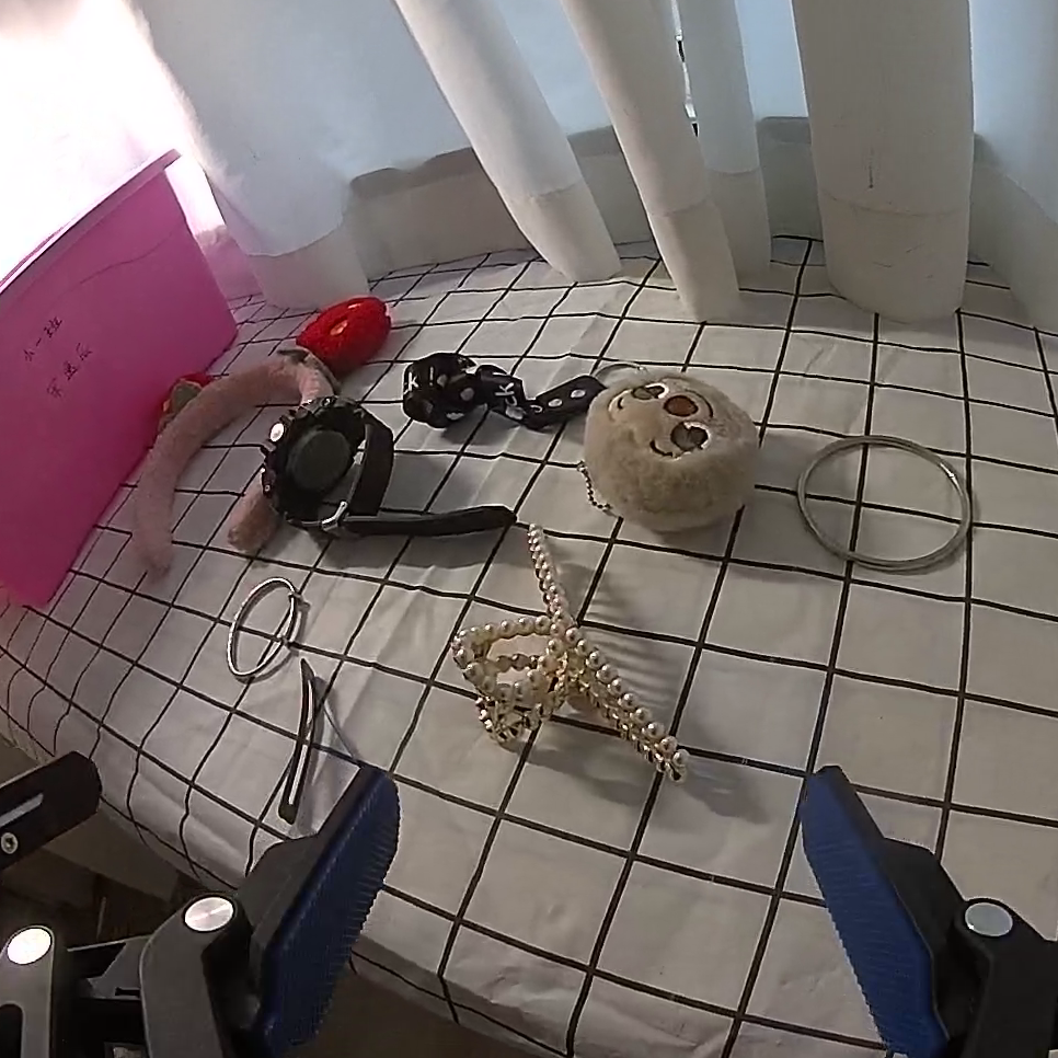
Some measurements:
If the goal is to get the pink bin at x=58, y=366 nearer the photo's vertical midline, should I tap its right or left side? Left.
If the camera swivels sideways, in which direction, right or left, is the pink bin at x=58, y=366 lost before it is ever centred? Right.
